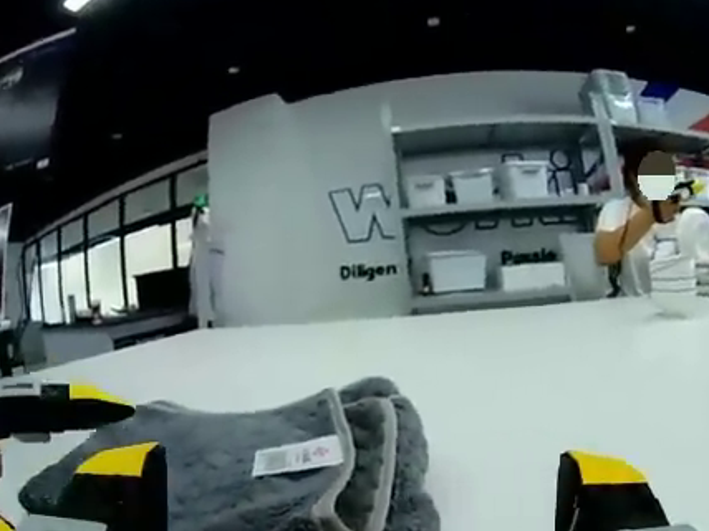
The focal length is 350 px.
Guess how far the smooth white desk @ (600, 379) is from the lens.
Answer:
approx. 1.0 feet
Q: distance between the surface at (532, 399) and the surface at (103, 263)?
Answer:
approx. 18.3 feet
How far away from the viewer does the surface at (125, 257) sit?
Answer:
approx. 13.6 feet
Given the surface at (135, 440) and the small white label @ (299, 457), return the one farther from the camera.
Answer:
the surface at (135, 440)
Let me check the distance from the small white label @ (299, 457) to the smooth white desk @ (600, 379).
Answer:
approx. 1.1 feet
